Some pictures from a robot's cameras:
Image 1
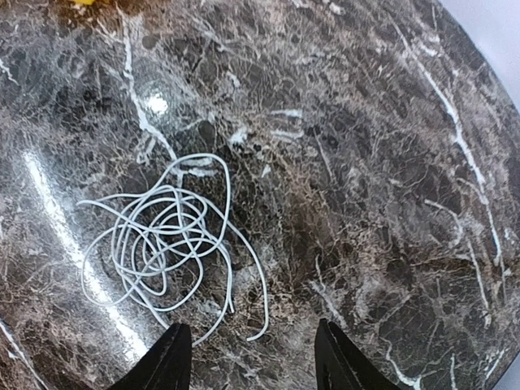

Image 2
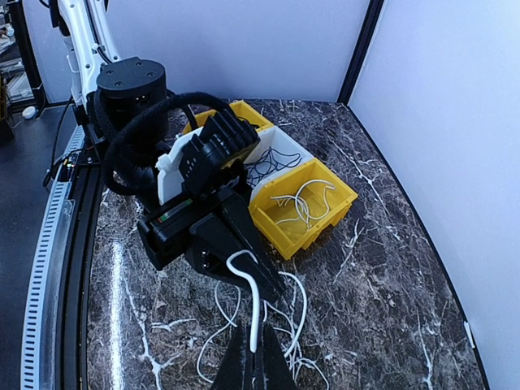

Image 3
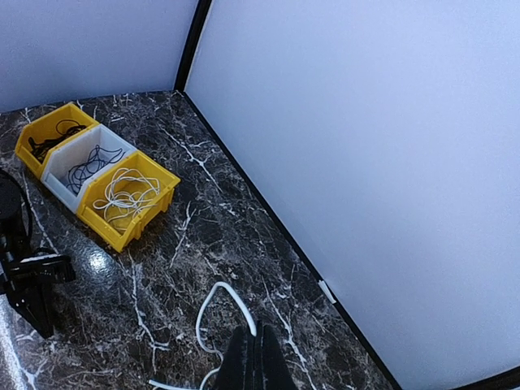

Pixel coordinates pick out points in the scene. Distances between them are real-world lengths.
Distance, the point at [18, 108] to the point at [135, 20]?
Approximately 44.5 cm.
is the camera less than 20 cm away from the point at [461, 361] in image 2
No.
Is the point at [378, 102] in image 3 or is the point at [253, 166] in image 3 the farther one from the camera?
The point at [253, 166] in image 3.
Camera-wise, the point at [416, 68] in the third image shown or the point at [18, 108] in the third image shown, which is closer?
The point at [416, 68] in the third image shown.
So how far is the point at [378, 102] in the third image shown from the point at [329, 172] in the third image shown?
Approximately 18.0 cm.
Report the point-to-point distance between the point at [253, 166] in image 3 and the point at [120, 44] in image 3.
Approximately 54.9 cm.
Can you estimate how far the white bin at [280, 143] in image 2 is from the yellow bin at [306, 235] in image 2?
Approximately 24.0 cm.
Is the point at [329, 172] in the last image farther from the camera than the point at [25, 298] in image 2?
Yes.
